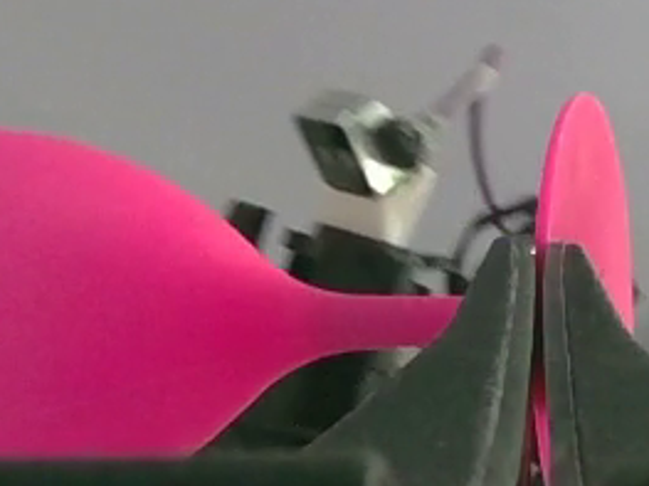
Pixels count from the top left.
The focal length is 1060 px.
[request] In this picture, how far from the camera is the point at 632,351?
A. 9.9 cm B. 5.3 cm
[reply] A
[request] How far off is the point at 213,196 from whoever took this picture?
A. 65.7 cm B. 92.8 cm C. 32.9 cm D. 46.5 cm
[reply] B
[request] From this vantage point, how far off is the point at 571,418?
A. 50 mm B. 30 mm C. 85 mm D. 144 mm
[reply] C
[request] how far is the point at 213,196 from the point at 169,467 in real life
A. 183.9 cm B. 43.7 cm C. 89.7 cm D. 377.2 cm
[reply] C
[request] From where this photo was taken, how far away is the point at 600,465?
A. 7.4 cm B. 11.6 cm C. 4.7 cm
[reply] A
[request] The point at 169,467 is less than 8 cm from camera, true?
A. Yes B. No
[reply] A
